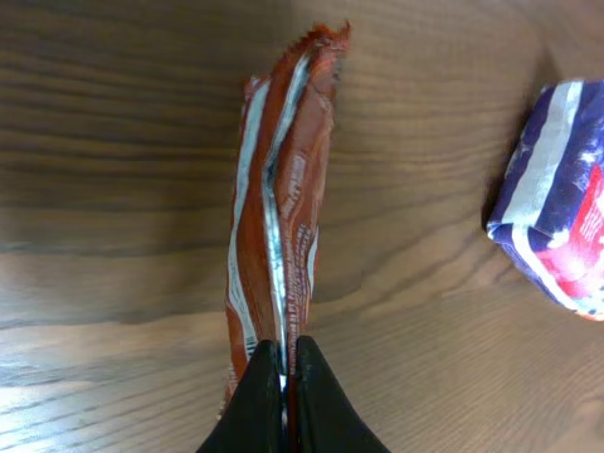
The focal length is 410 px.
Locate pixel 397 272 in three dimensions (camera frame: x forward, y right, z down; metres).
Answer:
(0.249, 0.057, 0.028)

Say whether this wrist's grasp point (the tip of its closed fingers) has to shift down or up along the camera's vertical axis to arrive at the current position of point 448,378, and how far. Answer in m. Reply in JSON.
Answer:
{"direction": "down", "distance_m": 0.073}

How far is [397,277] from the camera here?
25.0 centimetres

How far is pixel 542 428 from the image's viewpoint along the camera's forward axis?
15.88 inches

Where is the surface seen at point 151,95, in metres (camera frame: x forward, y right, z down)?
(0.152, -0.057, -0.050)

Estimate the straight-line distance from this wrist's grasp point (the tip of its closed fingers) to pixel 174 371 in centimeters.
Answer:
9.0

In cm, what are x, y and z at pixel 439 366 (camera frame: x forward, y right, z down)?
(28.6, 9.4, 9.7)

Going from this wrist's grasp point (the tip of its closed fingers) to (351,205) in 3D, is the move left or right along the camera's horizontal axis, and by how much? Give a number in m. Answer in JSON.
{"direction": "right", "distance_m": 0.032}

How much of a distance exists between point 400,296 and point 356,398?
65mm

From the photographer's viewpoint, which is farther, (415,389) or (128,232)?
(415,389)

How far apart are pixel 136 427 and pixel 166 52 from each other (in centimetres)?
14.9

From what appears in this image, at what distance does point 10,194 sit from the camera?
0.416 ft

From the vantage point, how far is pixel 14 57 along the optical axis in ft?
0.407

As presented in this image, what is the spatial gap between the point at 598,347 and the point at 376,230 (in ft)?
1.320

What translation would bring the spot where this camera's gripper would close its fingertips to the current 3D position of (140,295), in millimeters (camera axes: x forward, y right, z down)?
(61, -57, -8)

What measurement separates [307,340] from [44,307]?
0.330 ft

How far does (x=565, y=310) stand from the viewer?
1.349 ft

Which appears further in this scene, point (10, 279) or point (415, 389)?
point (415, 389)

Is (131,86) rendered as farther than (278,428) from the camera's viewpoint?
Yes

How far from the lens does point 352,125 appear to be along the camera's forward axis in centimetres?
21.8

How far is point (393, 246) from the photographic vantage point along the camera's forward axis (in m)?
0.245

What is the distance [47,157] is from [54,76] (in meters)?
0.028

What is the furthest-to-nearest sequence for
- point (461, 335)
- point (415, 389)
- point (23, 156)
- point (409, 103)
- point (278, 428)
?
point (461, 335) → point (415, 389) → point (409, 103) → point (23, 156) → point (278, 428)

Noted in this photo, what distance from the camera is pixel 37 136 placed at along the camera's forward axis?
0.130 metres

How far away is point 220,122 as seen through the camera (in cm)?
17.1

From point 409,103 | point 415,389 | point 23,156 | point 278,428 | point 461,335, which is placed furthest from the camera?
point 461,335

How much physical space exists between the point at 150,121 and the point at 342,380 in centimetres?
16.8
